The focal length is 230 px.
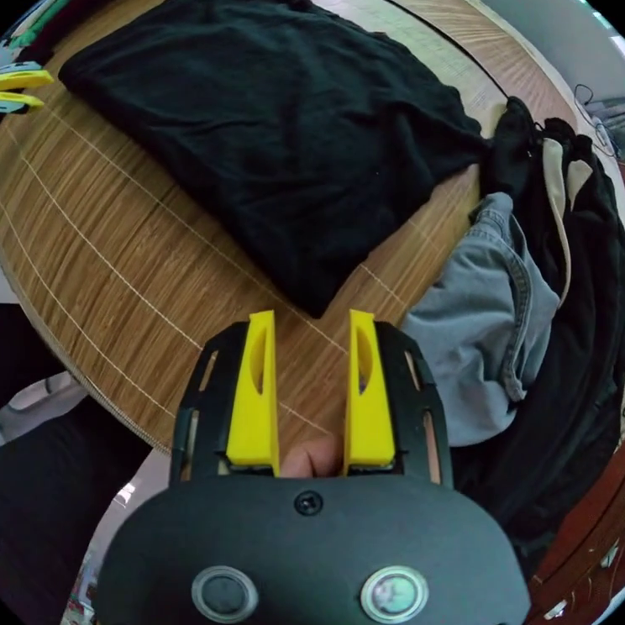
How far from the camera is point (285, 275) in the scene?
0.14 m

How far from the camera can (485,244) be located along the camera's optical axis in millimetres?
152

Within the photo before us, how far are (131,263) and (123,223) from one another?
3.3cm

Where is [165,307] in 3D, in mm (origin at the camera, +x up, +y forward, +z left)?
(5, 147, 104)

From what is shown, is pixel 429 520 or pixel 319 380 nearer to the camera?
pixel 429 520

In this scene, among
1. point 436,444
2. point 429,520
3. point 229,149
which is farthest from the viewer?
point 229,149

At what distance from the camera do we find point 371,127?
0.15m

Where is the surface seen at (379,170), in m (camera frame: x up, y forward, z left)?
(0.103, 0.149, -0.048)

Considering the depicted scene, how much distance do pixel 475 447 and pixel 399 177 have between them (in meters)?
0.25

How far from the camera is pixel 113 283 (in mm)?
137

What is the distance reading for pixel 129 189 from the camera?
13.5 centimetres

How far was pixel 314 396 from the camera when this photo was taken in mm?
171

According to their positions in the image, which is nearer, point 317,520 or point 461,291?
point 317,520

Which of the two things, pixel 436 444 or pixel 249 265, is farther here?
pixel 249 265

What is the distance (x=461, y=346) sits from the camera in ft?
0.50

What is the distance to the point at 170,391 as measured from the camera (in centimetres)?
15.0

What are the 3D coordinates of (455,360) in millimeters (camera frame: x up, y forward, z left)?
(-35, 154, -107)

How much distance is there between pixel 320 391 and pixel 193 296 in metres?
0.12

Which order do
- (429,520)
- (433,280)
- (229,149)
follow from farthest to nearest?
(433,280) → (229,149) → (429,520)

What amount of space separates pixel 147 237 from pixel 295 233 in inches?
4.28

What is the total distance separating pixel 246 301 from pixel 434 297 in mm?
139

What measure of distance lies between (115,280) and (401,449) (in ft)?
0.66

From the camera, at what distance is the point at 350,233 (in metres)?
0.15
